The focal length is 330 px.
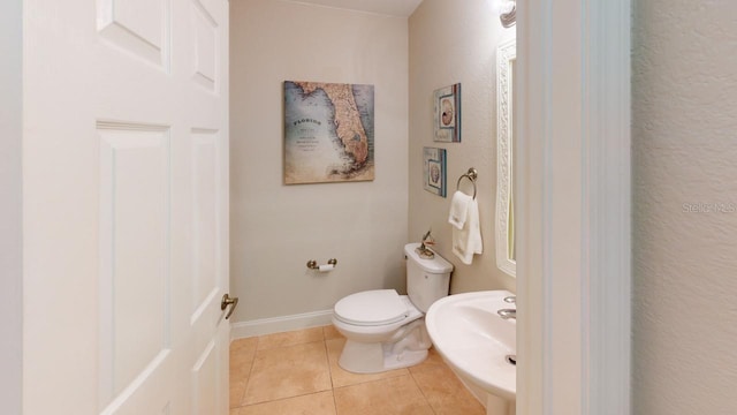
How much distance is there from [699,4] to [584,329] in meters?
0.37

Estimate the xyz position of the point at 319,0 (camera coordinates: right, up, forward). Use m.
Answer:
(-0.35, 1.48, 2.39)

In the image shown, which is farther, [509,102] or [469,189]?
[469,189]

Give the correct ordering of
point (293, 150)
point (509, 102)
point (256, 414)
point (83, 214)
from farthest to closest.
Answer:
point (293, 150), point (256, 414), point (509, 102), point (83, 214)

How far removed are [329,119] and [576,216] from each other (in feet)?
7.46

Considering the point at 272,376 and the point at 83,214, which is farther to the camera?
the point at 272,376

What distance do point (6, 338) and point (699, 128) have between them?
2.54 ft

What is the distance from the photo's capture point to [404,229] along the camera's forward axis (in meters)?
2.78

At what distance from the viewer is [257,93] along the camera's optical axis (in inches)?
94.3

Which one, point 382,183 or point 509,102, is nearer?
point 509,102

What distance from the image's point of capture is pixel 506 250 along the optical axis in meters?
1.52

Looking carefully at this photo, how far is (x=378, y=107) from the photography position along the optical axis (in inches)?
104

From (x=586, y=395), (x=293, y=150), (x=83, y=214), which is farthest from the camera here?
(x=293, y=150)

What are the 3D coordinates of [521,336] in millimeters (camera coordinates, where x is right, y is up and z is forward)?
(229, -193, 501)

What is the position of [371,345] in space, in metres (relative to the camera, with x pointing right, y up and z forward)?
(0.02, -0.85, 2.06)

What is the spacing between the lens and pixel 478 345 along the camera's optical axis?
4.15ft

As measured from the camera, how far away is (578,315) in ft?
1.32

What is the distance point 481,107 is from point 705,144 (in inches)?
55.4

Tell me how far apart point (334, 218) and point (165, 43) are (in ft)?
6.42

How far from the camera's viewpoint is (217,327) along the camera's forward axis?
112 centimetres

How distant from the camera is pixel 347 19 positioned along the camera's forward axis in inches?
98.9

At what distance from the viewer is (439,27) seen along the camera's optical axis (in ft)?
6.94

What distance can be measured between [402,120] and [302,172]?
2.98 ft
